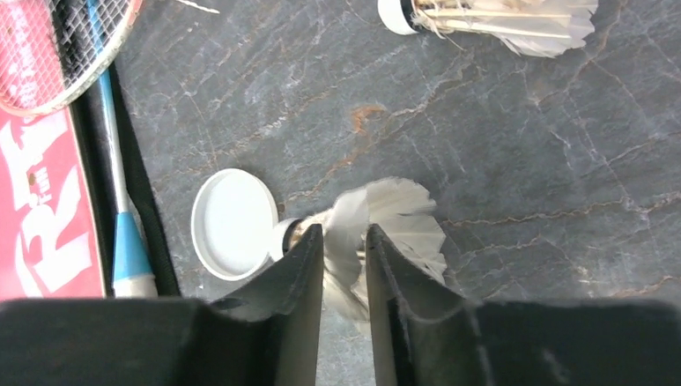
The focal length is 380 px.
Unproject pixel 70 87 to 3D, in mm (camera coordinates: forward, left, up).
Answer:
(296, 209, 82)

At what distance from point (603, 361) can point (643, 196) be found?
14.2 cm

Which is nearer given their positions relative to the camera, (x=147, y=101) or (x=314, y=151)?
(x=314, y=151)

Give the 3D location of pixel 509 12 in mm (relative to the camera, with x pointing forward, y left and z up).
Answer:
(127, -58, 61)

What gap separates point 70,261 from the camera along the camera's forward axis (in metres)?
0.298

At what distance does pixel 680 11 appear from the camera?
0.443 ft

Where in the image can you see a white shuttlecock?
(399, 211)

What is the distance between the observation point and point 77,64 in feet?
1.007

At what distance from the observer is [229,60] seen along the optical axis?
244mm

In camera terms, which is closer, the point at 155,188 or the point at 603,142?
the point at 603,142

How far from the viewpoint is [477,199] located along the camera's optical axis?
6.58 inches

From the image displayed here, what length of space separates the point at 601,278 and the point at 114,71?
0.350 meters

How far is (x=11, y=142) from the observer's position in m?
0.349

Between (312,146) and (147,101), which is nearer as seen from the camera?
(312,146)

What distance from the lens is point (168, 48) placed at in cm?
27.3

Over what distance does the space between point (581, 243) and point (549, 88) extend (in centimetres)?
6.4

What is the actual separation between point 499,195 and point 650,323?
13.7cm

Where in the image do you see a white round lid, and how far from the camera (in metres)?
(234,225), 0.234 metres

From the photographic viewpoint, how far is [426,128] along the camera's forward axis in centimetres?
18.0
